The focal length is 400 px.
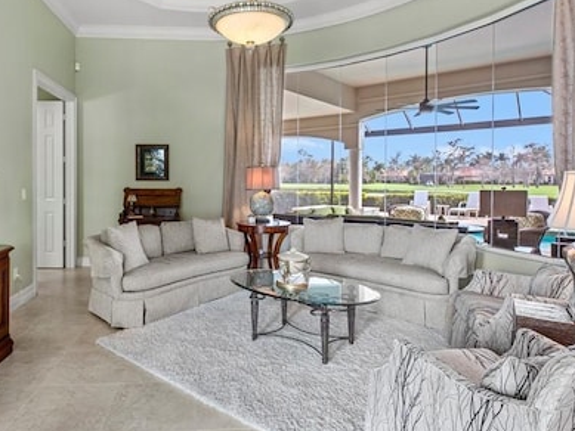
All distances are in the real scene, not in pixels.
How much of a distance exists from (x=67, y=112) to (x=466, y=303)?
511 cm

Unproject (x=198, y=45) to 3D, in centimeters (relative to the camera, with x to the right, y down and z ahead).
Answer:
(-131, -250, 555)

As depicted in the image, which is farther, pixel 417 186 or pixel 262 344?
pixel 417 186

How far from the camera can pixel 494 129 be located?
13.5 feet

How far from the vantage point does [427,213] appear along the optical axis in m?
4.87

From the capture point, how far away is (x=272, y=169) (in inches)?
204

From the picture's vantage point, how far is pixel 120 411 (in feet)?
7.60

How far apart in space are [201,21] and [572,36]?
159 inches

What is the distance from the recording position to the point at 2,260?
275 cm

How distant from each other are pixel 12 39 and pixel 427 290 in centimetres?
462

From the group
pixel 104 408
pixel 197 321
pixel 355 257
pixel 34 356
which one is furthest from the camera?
pixel 355 257

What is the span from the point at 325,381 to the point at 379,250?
2.26 meters

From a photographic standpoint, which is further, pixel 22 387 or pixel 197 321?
pixel 197 321

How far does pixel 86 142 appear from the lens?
5.32 meters

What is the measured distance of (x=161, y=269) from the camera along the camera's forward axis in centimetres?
375

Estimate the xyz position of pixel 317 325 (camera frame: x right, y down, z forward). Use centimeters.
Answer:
(24, 99, 381)

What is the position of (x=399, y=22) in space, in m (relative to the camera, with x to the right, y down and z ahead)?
(1.28, -2.27, 4.78)

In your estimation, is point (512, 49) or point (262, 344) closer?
point (262, 344)

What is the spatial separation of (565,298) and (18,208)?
463 cm

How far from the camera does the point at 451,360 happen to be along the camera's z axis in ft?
6.72

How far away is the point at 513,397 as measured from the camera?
163 centimetres

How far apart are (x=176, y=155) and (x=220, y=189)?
82cm

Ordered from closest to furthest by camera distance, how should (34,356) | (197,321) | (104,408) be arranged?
(104,408), (34,356), (197,321)
